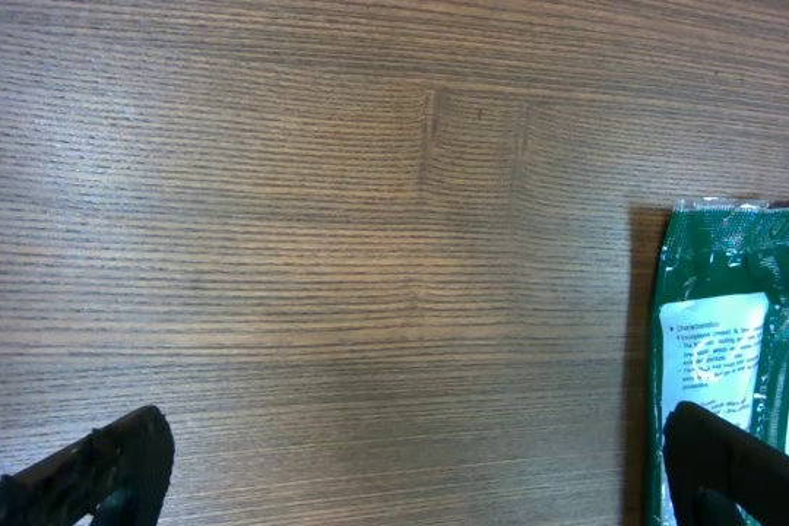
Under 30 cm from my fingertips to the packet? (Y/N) Y
